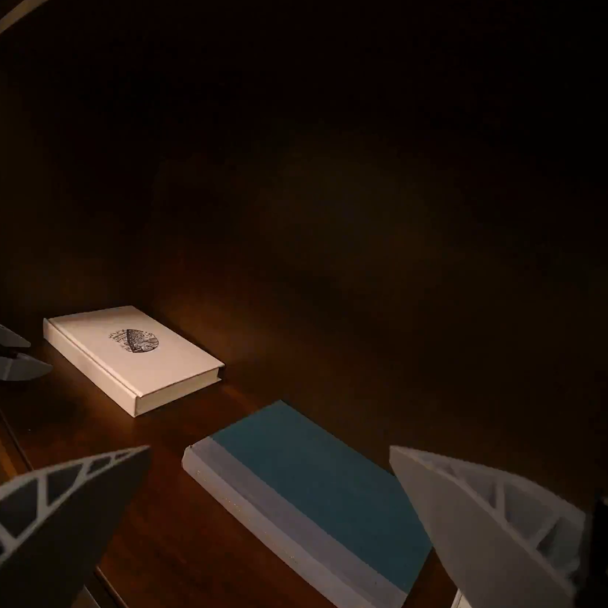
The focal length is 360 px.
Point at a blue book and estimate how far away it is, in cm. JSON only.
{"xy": [334, 516], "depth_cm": 32.8}
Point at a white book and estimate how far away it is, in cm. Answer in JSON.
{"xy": [135, 359], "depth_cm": 48.2}
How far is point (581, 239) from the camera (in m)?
0.248
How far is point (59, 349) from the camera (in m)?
0.502
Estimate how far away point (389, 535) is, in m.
0.322
